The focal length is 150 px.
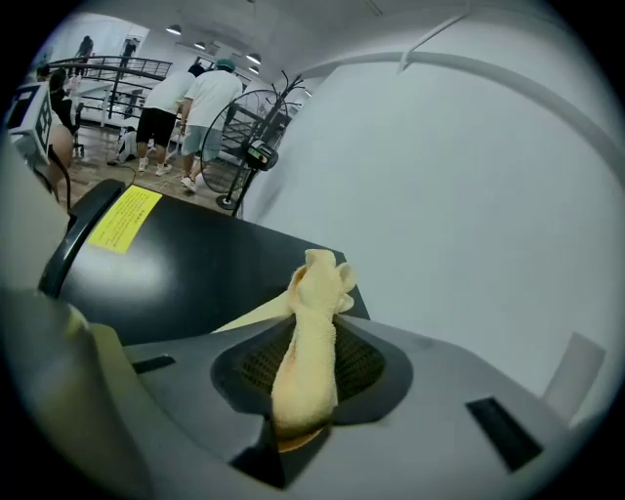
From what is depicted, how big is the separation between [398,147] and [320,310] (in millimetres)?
661

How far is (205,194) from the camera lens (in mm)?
1753

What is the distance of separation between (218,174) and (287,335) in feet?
9.739

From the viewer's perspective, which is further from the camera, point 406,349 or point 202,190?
point 202,190

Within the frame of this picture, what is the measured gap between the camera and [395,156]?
1.588 ft

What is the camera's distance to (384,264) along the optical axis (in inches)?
18.21

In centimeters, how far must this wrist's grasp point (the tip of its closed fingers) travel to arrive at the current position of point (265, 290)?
7.2

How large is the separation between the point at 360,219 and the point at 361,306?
39.7 centimetres

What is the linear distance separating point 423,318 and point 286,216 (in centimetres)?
89.6

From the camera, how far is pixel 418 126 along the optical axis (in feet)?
1.357

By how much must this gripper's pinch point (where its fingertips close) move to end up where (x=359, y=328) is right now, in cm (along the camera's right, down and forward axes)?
(3.6, -0.1, -2.4)

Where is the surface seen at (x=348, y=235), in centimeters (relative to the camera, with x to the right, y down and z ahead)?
(13.9, -4.0, 59.0)

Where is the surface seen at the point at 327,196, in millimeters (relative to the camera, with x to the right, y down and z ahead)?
(69, -246, 720)

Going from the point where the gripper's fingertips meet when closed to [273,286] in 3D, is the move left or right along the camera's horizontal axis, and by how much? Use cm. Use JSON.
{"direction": "left", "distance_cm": 4.0}

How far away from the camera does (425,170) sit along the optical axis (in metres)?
0.396

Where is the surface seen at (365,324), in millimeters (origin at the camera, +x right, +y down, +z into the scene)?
(34, 53, 88)

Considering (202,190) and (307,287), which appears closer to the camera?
(307,287)

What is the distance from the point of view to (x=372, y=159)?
1.830 feet

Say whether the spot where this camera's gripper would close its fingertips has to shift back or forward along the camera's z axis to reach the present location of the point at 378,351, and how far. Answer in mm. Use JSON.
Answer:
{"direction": "back", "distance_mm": 46}

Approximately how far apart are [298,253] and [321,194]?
60.4cm

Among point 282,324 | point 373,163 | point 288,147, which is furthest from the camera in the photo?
point 288,147

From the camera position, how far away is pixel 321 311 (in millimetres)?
97

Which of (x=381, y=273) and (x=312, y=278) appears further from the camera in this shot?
(x=381, y=273)

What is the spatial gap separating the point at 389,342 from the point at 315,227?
694mm

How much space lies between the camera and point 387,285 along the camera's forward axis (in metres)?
0.442

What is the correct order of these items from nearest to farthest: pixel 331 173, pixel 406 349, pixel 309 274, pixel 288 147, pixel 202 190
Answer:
pixel 406 349 → pixel 309 274 → pixel 331 173 → pixel 288 147 → pixel 202 190

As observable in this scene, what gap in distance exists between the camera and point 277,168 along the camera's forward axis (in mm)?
1272
